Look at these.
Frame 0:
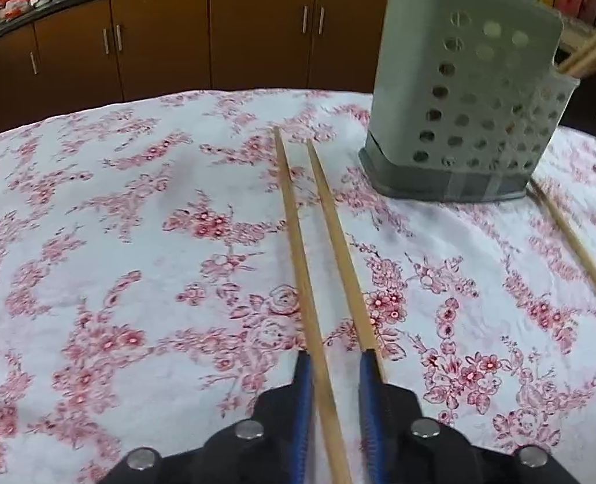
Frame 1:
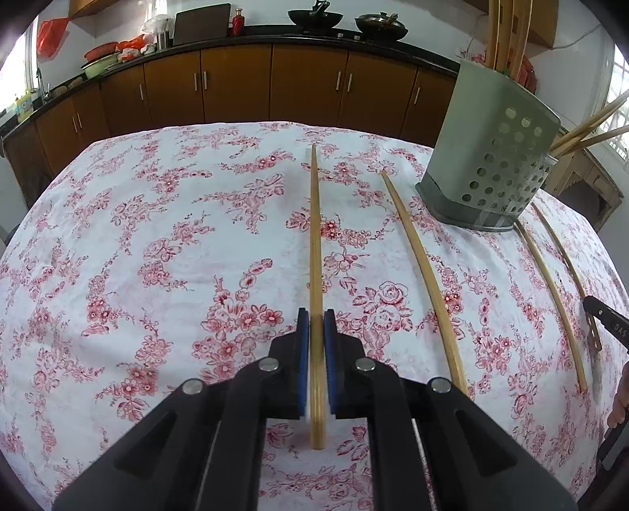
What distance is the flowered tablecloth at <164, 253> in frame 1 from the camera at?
14.6 centimeters
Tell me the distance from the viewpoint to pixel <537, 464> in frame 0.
5.3 centimeters
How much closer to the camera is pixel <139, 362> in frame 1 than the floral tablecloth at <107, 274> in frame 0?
7.1 centimeters
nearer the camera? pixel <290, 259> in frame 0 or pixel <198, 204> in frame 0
pixel <290, 259> in frame 0
